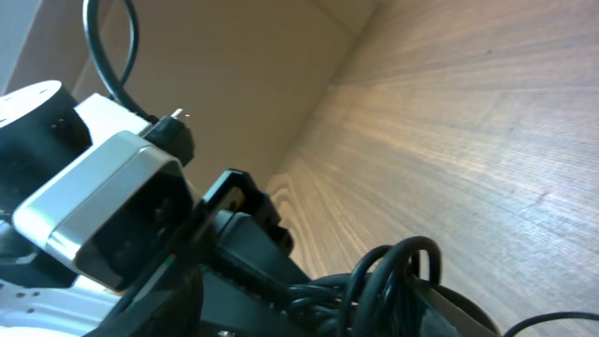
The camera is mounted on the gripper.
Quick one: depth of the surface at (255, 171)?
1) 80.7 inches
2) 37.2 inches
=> 2) 37.2 inches
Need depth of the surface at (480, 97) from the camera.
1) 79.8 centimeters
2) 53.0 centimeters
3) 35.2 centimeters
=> 3) 35.2 centimeters
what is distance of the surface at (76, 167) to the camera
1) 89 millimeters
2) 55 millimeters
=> 1) 89 millimeters
